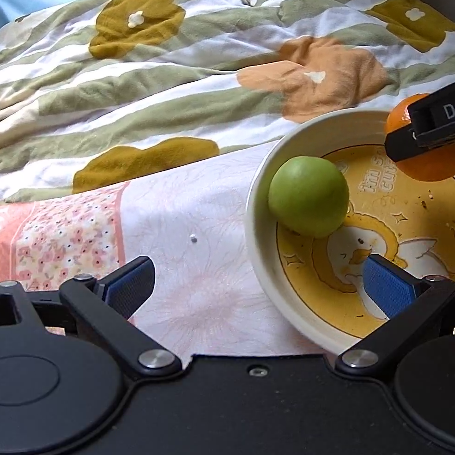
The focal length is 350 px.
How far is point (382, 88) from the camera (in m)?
0.61
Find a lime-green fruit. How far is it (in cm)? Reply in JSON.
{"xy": [308, 191], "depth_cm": 21.3}
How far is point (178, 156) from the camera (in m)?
0.53
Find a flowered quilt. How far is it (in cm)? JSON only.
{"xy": [142, 81], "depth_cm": 64.9}
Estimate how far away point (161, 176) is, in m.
0.31
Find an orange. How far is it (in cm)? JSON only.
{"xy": [437, 164], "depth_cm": 19.1}
